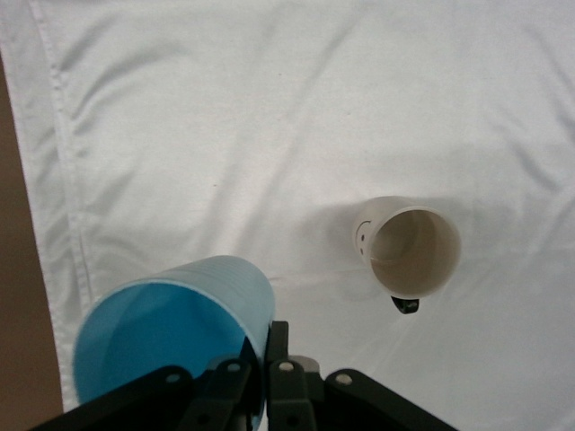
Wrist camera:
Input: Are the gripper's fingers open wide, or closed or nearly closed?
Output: Closed or nearly closed
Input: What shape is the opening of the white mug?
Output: The opening of the white mug is round.
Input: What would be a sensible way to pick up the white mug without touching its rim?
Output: Grasp its black handle
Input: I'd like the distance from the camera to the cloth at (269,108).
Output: 15.0 inches
